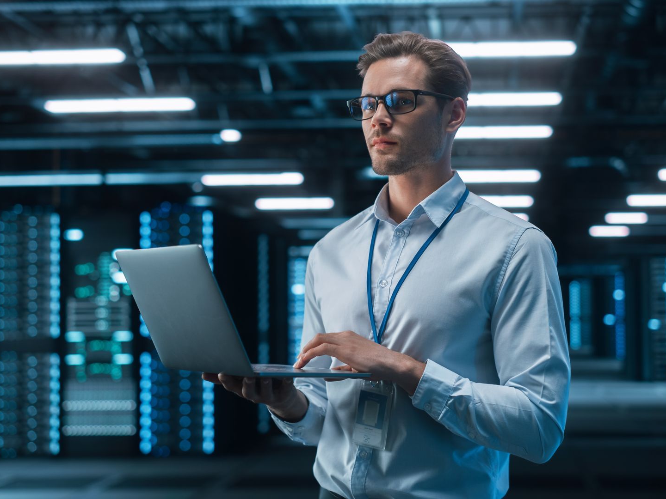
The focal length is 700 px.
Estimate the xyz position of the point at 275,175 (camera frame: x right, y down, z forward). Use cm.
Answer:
(-50, -65, 613)

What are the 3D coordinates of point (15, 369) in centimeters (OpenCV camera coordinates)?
(-275, 104, 614)

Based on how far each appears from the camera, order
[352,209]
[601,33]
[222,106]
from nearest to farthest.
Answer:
[352,209] < [601,33] < [222,106]

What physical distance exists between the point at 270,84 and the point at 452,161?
2229 mm

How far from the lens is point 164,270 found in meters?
1.09

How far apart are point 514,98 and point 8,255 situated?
4468 millimetres

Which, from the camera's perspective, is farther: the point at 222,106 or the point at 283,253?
the point at 222,106

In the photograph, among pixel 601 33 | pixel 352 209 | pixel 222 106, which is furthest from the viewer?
pixel 222 106

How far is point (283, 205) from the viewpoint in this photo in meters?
5.97

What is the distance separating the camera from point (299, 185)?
597 cm

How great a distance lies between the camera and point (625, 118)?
6.04 metres

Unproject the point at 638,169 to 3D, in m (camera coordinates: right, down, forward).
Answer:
(2.43, -0.64, 5.57)

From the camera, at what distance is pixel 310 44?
22.6 ft

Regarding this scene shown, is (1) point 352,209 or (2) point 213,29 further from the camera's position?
(2) point 213,29

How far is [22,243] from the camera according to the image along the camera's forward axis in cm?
622

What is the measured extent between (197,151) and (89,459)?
289cm

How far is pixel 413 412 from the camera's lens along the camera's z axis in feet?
3.70

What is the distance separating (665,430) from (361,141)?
146 inches

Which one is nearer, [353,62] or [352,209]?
[352,209]

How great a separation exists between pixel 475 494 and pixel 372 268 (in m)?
0.41

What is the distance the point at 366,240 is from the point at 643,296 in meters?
5.00

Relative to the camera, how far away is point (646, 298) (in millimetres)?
5618

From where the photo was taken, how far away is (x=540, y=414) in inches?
41.2
